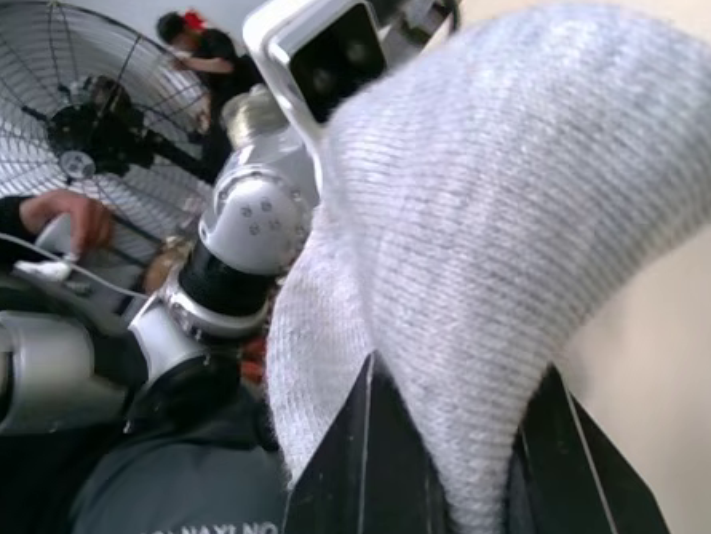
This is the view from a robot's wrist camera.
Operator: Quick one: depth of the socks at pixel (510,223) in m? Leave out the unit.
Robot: 0.059
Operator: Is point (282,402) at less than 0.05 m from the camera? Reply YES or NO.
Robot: NO
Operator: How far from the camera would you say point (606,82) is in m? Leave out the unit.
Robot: 0.059
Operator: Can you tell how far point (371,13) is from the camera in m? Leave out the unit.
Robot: 0.247
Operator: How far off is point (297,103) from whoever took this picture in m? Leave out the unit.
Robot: 0.257
